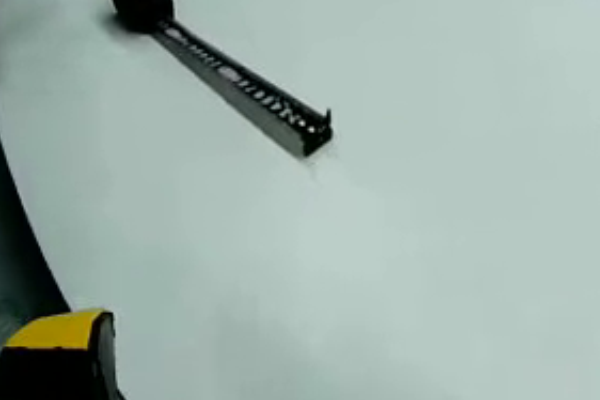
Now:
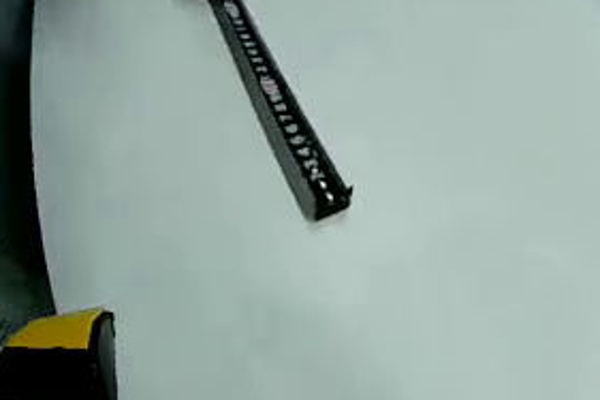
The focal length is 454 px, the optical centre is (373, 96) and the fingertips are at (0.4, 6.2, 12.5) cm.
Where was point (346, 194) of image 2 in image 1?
[325, 123]
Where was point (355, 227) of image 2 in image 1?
[342, 156]
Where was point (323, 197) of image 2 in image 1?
[306, 132]
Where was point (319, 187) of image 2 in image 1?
[299, 126]
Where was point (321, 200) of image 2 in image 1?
[305, 135]
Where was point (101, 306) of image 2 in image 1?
[101, 307]
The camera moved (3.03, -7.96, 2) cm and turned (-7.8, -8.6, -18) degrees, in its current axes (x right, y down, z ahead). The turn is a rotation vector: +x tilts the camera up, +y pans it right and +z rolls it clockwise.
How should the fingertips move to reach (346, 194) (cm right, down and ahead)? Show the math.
Match in image 1: (325, 123)
Lens distortion: small
Corrected for the turn = (325, 123) rotated by (7.8, 8.6, 18) degrees = (396, 57)
Shift in y = 57 − 194 = -137 px
Pixels from centre = 57 − 96 = -39 px
Depth = (focal length × move down − pixels from centre × move ahead) / shift = (454 × (-7.96) − (-39) × 2) / (-137) = (-3613.84 − (-78)) / (-137) = -3535.84 / (-137) = 25.8 cm
Right of the camera = (x − centre x) × depth / focal length = (346 − 373) × 25.8 / 454 = -1.5 cm
Down from the camera = (y − centre y) × depth / focal length = (194 − 96) × 25.8 / 454 = 5.6 cm
Offset = (right, down, depth) − fingertips = (-1.5, 5.6, 25.8) − (0.4, 6.2, 12.5) = (-1.9, -0.6, 13.3) cm
Is that point where the fingertips would close? no
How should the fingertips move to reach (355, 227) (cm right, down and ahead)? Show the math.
Match in image 1: (342, 156)
Lens distortion: small
Corrected for the turn = (342, 156) rotated by (7.8, 8.6, 18) degrees = (402, 93)
Shift in y = 93 − 227 = -134 px
Pixels from centre = 93 − 96 = -3 px
Depth = (focal length × move down − pixels from centre × move ahead) / shift = (454 × (-7.96) − (-3) × 2) / (-134) = (-3613.84 − (-6)) / (-134) = -3607.84 / (-134) = 26.9 cm
Right of the camera ≈ -1.1 cm
Down from the camera ≈ 8.0 cm
Offset = (right, down, depth) − fingertips = (-1.1, 8.0, 26.9) − (0.4, 6.2, 12.5) = (-1.5, 1.8, 14.4) cm
Is that point where the fingertips would close? no
